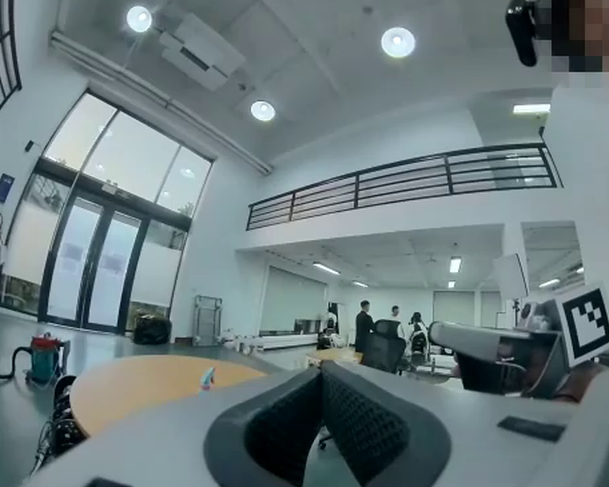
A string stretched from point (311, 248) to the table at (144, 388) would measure 13.6 ft.
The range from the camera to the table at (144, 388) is 1.8 ft.
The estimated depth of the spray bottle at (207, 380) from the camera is 1.6 ft.
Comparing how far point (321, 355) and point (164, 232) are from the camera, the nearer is point (321, 355).
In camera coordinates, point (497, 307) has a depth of 14.8 ft.
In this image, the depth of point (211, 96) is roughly 13.5 ft.
